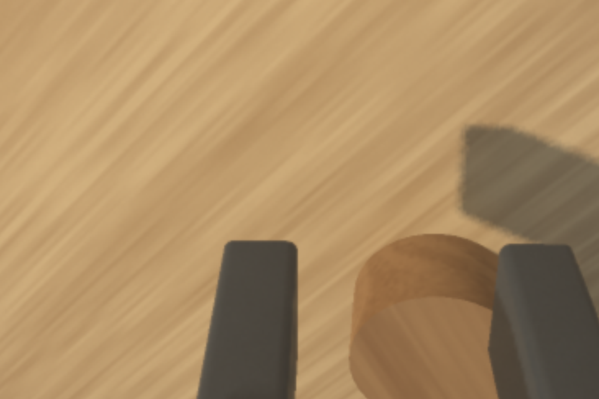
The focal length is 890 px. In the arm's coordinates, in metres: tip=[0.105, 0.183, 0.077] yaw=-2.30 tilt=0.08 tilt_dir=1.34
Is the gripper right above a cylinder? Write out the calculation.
Cylinder: pixel (426, 329)
Spot straight below the gripper: (399, 86)
Offset right in the picture ≈ 0.008 m
Offset up in the picture ≈ -0.048 m
Picture right, in the arm's axes = (cos(yaw), sin(yaw)) = (cos(-2.30), sin(-2.30)) = (-0.666, -0.746)
Picture up, in the arm's axes = (-sin(yaw), cos(yaw)) = (0.746, -0.666)
Move = offset right * picture right + offset up * picture up = 0.008 * (-0.666, -0.746) + (-0.048) * (0.746, -0.666) = (-0.041, 0.026) m
Goal = tip + move = (0.105, 0.183) + (-0.041, 0.026) = (0.064, 0.209) m
Distance to move = sqrt((-0.041)^2 + 0.026^2) = 0.049 m
Lined up (within 0.02 m)? 0.049 >= 0.02, so no
